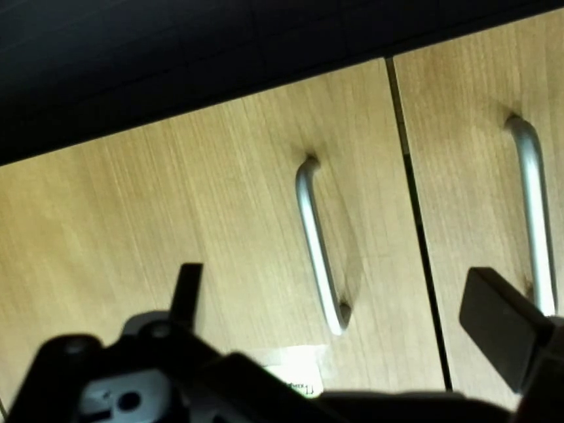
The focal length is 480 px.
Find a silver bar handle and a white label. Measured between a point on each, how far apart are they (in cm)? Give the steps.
Silver bar handle: at (318, 243), depth ≈ 26.9 cm
White label: at (300, 375), depth ≈ 33.3 cm
Gap in the image plane ≈ 9.3 cm
Depth gap = 33.3 − 26.9 = 6.4 cm
Distance = √(gap in the image plane² + depth gap²) = √(9.3² + 6.4²) = 11.3 cm
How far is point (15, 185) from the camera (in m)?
0.369
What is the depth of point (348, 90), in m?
0.275
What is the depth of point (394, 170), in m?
0.278
